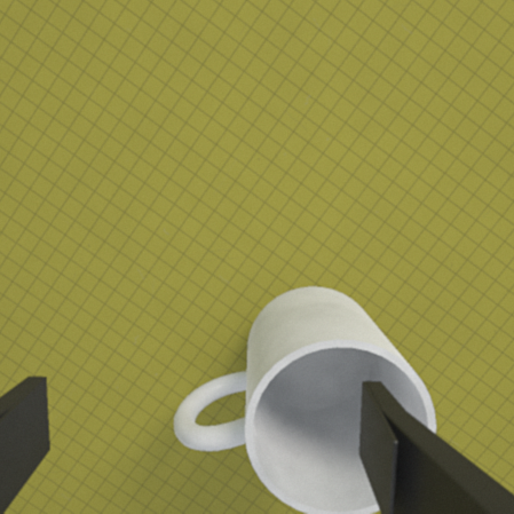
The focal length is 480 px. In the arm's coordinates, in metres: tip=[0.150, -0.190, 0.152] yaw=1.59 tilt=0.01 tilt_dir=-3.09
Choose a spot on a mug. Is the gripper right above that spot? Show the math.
Mug: pixel (308, 400)
Where the gripper would land: (227, 298)
Offset right in the image: about 0.048 m
Offset up in the image: about -0.058 m
Image right, in the arm's axes = (cos(yaw), sin(yaw)) = (cos(1.59), sin(1.59)) = (-0.019, 1.000)
Image up, in the arm's axes = (-sin(yaw), cos(yaw)) = (-1.000, -0.019)
Move = offset right * image right + offset up * image up = 0.048 * (-0.019, 1.000) + (-0.058) * (-1.000, -0.019) = (0.057, 0.049) m
New position = tip + move = (0.150, -0.190) + (0.057, 0.049) = (0.207, -0.141) m
Distance to move = sqrt(0.057^2 + 0.049^2) = 0.075 m
Lined up (within 0.02 m)? 0.075 >= 0.02, so no
